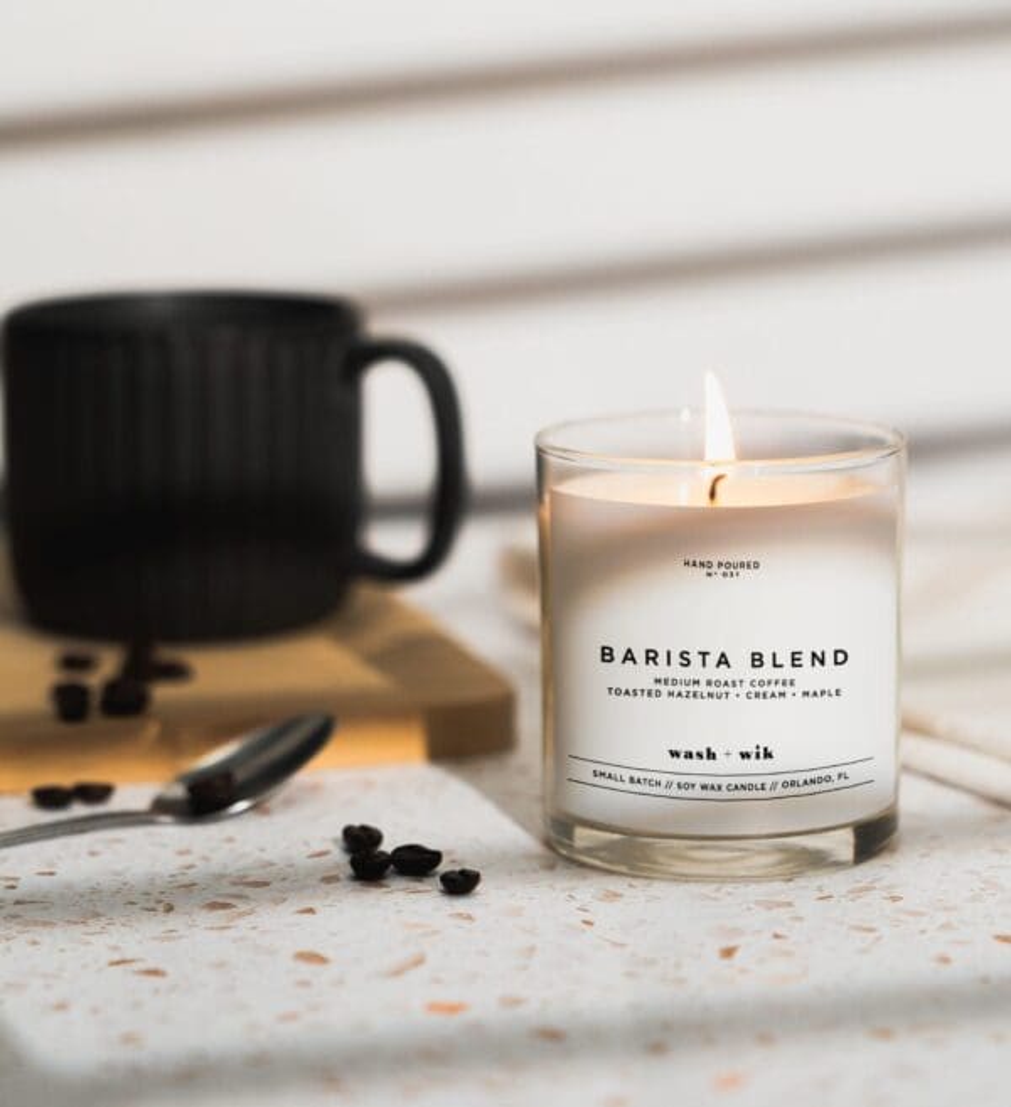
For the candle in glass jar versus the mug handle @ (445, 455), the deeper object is the mug handle.
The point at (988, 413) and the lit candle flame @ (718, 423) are 37.4 cm apart.
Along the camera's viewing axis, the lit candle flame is 58.2 cm out.
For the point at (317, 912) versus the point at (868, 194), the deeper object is the point at (868, 194).
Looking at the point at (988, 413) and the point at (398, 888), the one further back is the point at (988, 413).
